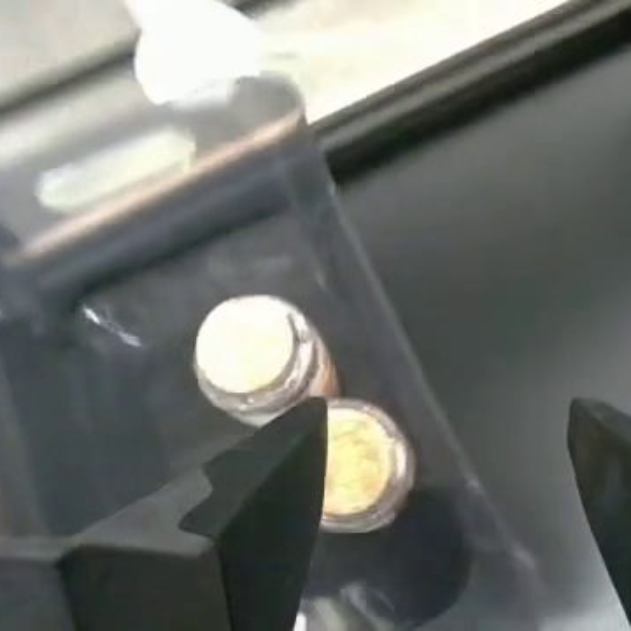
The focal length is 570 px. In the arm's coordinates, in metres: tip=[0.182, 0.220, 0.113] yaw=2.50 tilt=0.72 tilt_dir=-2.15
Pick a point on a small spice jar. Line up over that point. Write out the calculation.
Small spice jar: pixel (263, 360)
Where the gripper would land: (443, 480)
Error right in the image ~ -0.053 m
Error up in the image ~ 0.028 m
Image right, in the arm's axes = (cos(yaw), sin(yaw)) = (cos(2.50), sin(2.50)) = (-0.801, 0.598)
Image up, in the arm's axes = (-sin(yaw), cos(yaw)) = (-0.598, -0.801)
Move = error right * image right + error up * image up = -0.053 * (-0.801, 0.598) + 0.028 * (-0.598, -0.801) = (0.026, -0.054) m
Target = tip + move = (0.182, 0.220) + (0.026, -0.054) = (0.208, 0.166) m
Distance to move = sqrt(0.026**2 + (-0.054)**2) = 0.060 m
Already lined up (within 0.02 m)? 0.060 >= 0.02, so no
